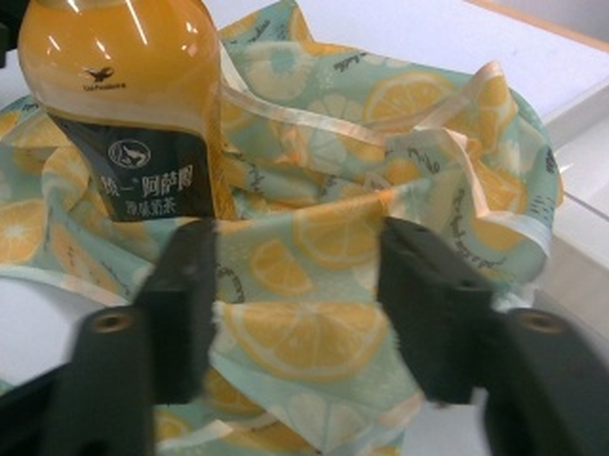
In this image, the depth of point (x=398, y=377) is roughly 129 millimeters.
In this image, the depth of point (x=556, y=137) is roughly 258 millimeters.
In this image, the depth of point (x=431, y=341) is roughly 79 millimeters.
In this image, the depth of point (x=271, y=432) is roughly 141 millimeters.
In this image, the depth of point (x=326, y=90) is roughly 221 millimeters.
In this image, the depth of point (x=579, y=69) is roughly 343 millimeters.
